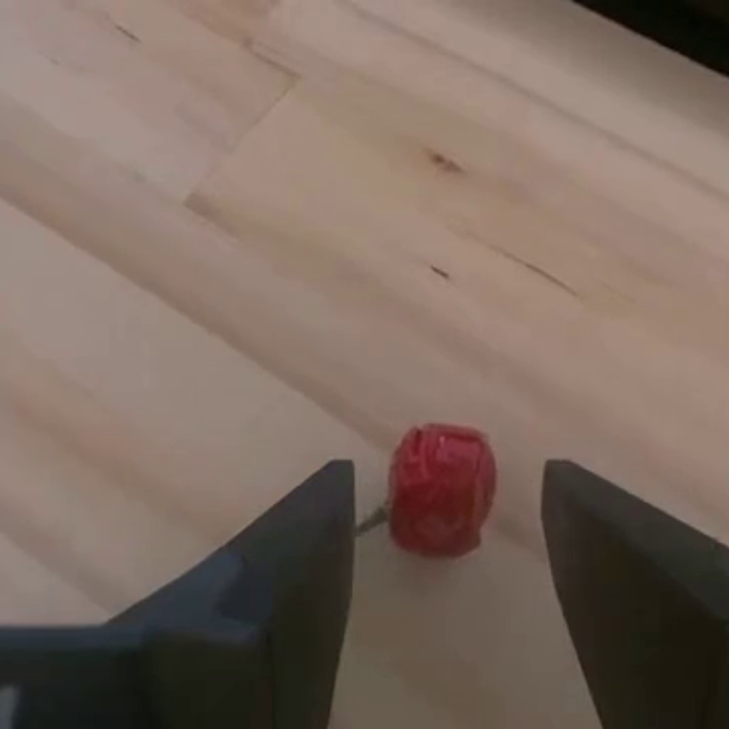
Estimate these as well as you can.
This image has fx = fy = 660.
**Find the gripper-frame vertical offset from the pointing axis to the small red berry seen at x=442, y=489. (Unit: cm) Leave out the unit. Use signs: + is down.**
0.5

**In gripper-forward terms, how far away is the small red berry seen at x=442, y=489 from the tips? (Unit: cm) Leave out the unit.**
0.5

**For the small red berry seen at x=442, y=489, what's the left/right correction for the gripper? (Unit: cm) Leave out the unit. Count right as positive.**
-0.2

